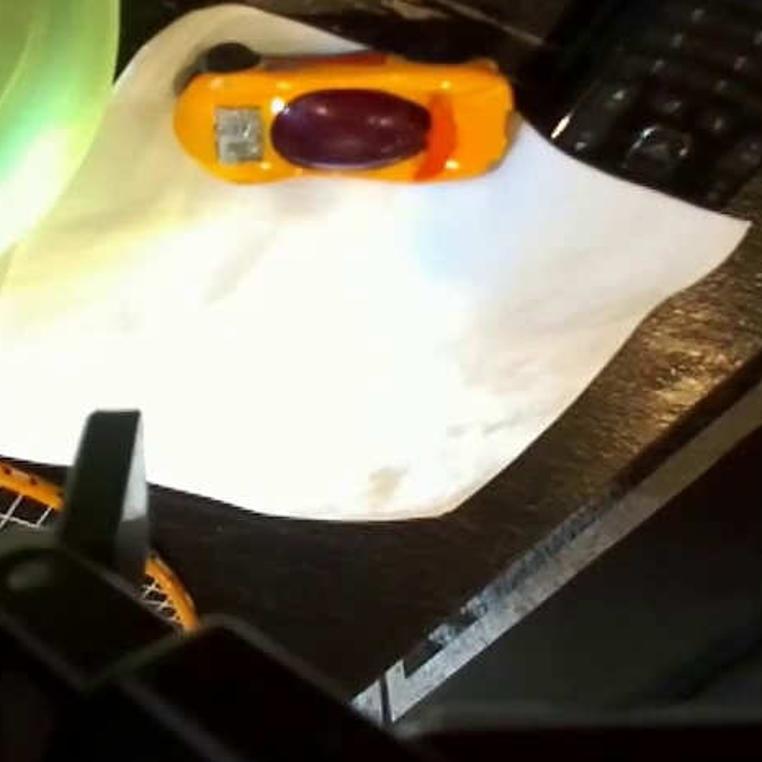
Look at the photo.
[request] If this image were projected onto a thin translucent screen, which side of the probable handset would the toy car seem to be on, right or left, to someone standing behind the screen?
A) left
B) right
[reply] B) right
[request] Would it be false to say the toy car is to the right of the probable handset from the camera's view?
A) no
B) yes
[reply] B) yes
